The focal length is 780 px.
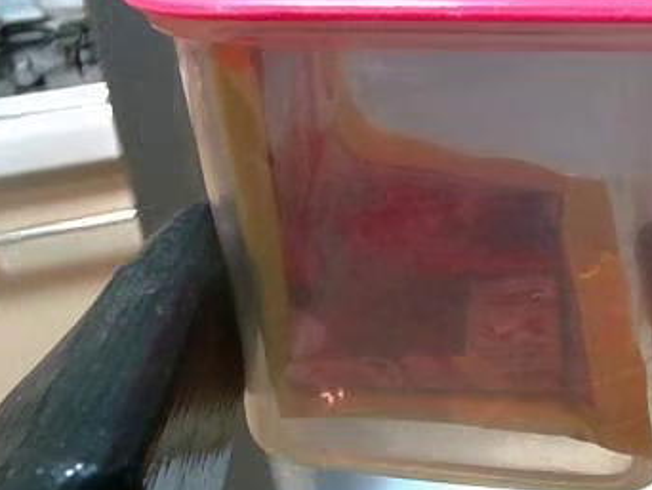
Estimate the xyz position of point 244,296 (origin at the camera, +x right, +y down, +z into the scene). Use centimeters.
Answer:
(-0.9, 0.6, 9.0)

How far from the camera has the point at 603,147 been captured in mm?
69

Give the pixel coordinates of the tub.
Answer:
(454,155)

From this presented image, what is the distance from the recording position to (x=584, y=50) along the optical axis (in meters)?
0.060

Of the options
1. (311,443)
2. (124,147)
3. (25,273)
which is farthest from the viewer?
(25,273)

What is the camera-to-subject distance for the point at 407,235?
0.082 meters

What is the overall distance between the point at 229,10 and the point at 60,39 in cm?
89.3

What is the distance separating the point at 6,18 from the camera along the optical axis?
3.458 feet

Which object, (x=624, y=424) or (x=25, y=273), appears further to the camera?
(x=25, y=273)

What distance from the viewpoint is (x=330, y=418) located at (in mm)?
100

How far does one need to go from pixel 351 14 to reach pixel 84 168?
64.3 centimetres

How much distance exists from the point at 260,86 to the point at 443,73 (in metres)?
0.017

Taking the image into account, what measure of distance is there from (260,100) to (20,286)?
0.683 m

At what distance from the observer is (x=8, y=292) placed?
0.703m

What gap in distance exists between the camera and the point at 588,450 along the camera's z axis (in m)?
0.094

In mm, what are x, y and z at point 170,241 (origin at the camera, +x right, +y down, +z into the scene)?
(-17, -1, 88)

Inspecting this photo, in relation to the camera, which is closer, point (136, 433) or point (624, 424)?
point (136, 433)

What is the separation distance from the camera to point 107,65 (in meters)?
0.216
